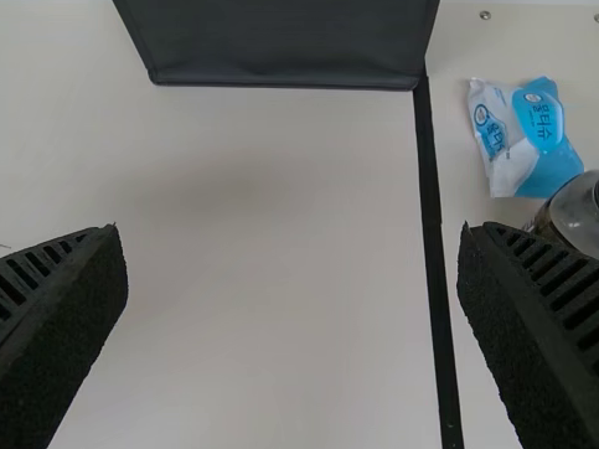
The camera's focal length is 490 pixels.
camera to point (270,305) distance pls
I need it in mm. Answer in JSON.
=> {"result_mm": 443}
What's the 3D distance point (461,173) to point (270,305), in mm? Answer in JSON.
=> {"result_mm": 232}
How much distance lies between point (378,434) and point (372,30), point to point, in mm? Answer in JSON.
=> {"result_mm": 363}
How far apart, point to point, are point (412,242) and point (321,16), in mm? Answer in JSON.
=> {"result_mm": 229}
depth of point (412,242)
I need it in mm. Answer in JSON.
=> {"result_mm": 461}
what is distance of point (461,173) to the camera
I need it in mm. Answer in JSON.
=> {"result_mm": 487}
